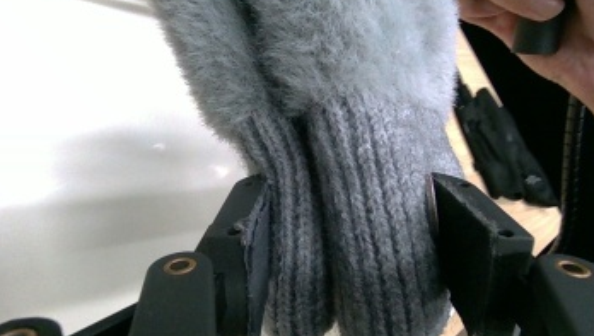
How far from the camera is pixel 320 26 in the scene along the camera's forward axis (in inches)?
3.47

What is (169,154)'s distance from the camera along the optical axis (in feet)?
0.76

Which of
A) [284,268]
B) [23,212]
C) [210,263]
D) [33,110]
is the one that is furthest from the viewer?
[33,110]

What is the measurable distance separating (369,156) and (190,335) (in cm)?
5.4

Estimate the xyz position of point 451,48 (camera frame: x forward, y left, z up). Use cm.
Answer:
(11.2, -4.8, 3.7)

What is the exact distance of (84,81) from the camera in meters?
0.22

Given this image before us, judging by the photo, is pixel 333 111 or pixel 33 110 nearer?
pixel 333 111

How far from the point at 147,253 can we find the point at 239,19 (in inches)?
5.84

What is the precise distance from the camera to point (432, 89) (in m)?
0.10

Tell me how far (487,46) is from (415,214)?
0.78m

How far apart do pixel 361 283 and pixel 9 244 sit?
0.16 meters

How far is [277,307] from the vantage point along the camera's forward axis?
0.09m

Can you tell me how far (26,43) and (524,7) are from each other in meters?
0.26

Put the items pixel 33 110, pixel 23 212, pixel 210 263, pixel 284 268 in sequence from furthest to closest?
pixel 33 110 > pixel 23 212 > pixel 284 268 > pixel 210 263

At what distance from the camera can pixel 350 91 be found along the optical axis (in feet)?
0.29

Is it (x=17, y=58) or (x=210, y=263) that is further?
(x=17, y=58)

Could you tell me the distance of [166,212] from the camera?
0.21 m

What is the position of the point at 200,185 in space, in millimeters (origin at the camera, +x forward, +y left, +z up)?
(235, 60, -11)

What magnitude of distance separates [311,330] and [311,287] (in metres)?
0.01

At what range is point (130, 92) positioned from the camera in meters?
0.23

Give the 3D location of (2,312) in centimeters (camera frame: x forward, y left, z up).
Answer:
(15.7, 12.1, -6.0)

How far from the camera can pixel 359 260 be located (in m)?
0.08

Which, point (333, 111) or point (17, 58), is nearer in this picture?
point (333, 111)
